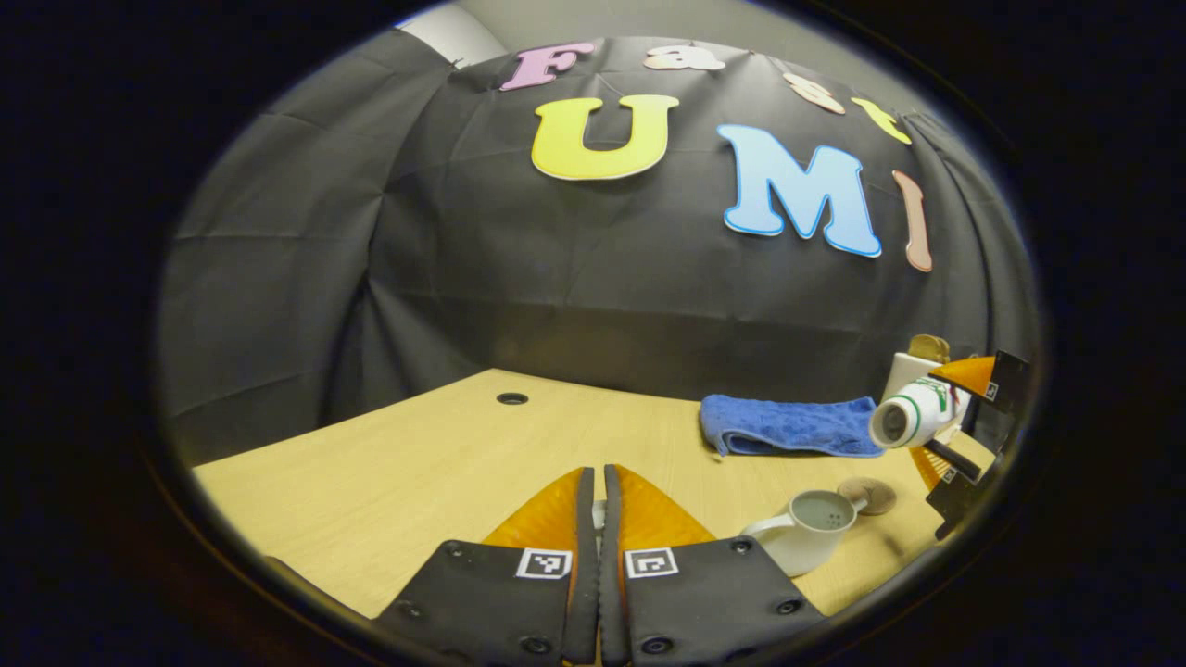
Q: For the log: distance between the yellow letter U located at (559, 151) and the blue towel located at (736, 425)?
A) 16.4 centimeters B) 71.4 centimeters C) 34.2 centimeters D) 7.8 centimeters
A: B)
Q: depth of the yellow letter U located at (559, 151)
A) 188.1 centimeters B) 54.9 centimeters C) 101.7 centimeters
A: B)
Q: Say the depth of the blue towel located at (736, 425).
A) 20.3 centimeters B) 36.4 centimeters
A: B)
